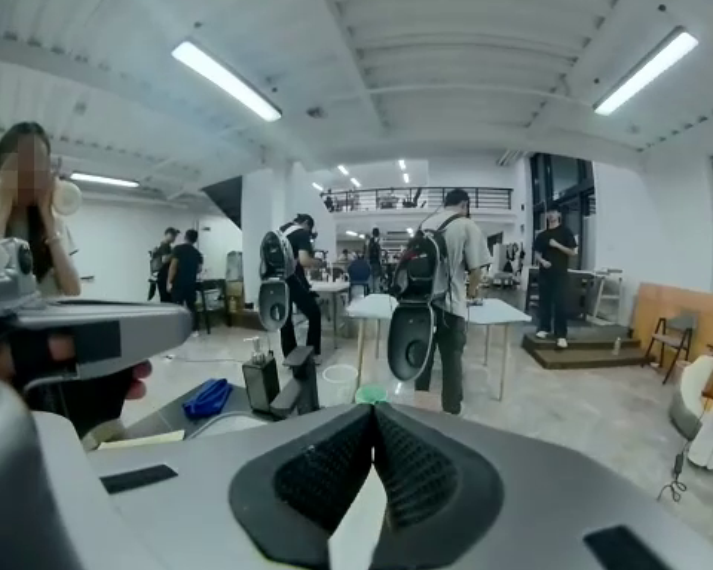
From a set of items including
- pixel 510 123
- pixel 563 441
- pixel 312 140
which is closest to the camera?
pixel 563 441

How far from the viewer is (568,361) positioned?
186.3 centimetres

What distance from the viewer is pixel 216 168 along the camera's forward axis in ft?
12.00

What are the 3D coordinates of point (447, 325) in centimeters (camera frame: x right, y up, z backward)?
(58.8, -26.3, -136.8)

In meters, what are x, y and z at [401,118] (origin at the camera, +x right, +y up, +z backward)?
(0.565, 2.223, -2.572)

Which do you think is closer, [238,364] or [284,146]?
[238,364]

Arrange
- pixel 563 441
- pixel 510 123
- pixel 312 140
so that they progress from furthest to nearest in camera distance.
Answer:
1. pixel 312 140
2. pixel 510 123
3. pixel 563 441

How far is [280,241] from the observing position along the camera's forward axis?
6.134 feet

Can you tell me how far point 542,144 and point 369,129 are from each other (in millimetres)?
2465

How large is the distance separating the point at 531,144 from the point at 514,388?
3.15m

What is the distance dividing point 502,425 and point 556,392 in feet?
2.72

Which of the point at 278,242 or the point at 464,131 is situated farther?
the point at 464,131

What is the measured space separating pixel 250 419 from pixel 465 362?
2423 mm

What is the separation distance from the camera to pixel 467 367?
2.23m

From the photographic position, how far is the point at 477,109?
2.16 meters

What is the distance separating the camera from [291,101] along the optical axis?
7.294 ft

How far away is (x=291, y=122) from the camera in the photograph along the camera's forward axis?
2.66m

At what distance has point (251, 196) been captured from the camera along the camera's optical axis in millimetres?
3803

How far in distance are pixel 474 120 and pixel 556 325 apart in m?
2.93

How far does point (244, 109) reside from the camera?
2261 millimetres

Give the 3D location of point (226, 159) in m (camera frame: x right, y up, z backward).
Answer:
(-2.335, 2.238, -3.485)

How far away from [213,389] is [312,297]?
1755 millimetres

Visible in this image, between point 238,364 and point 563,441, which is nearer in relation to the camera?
point 563,441
